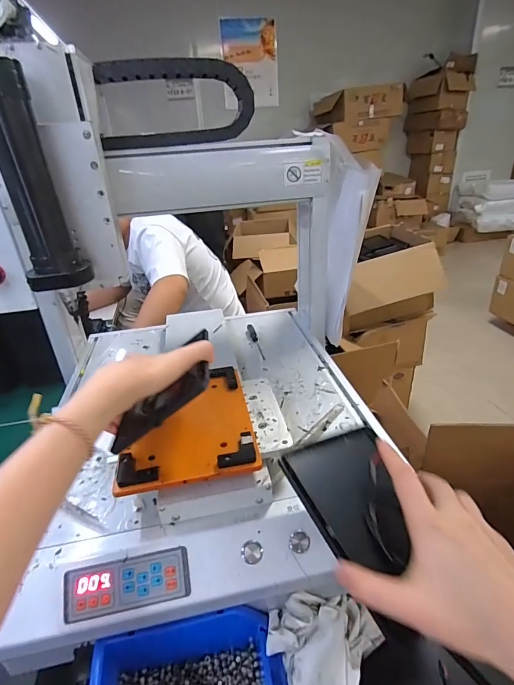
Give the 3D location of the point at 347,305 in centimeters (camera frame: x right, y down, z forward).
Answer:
(39.5, -16.0, 164.6)

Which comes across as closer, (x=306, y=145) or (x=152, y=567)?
(x=152, y=567)

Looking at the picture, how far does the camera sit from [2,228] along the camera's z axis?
59.7 centimetres

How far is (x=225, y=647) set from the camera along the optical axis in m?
0.415

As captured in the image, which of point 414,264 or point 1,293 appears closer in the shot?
point 1,293

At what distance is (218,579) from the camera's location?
372 mm

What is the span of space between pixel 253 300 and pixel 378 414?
39.77 inches

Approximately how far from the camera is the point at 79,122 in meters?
0.480

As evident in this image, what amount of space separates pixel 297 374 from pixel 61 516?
384 millimetres

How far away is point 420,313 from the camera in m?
1.712

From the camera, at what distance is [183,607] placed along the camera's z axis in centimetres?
36.4

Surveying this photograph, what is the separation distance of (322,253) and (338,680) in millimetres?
613

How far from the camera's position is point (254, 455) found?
1.336 feet

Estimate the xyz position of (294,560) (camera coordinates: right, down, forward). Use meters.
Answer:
(0.038, 0.220, 0.382)

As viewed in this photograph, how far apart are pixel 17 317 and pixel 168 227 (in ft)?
1.692

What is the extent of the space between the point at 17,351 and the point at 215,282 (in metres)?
0.641

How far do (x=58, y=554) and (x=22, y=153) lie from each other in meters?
0.441

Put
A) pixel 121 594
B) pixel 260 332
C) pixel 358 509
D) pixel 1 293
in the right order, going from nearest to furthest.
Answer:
pixel 358 509 → pixel 121 594 → pixel 1 293 → pixel 260 332

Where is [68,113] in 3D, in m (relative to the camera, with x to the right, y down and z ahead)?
(-0.242, -0.295, 0.488)

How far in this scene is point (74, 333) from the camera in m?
0.780

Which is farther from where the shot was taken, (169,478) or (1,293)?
(1,293)

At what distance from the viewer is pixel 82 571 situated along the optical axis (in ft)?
1.203

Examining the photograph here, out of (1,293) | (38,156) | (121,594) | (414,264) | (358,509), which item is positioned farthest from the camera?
(414,264)
